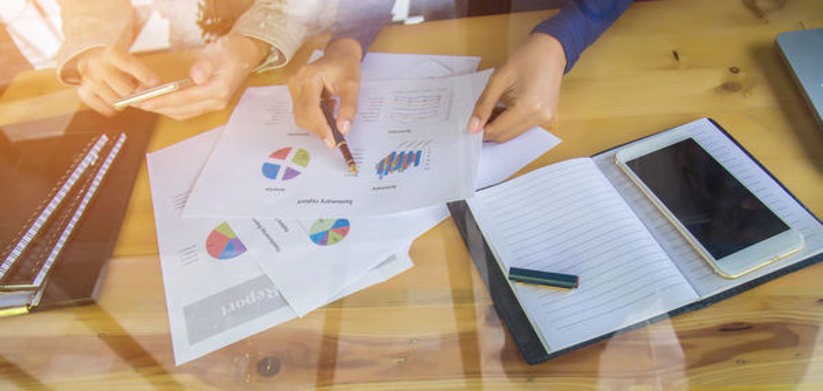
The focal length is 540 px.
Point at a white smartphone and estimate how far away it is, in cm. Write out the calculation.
Position in the image: (708, 205)
Edges: (633, 144), (777, 259)
Size in the image = √((777 − 633)² + (259 − 144)²) = 184 px
True size ≈ 14.0 cm
Distance = focal length × true size ÷ size in the image = 540 × 14.0 ÷ 184 = 41.1 cm
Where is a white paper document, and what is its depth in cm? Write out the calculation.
Position in the image: (318, 176)
Edges: (198, 181), (480, 135)
Size in the image = √((480 − 198)² + (181 − 135)²) = 286 px
True size ≈ 27.0 cm
Distance = focal length × true size ÷ size in the image = 540 × 27.0 ÷ 286 = 51.0 cm
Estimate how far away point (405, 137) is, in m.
0.518
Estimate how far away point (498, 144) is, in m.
0.510
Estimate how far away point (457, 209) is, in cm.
45.8
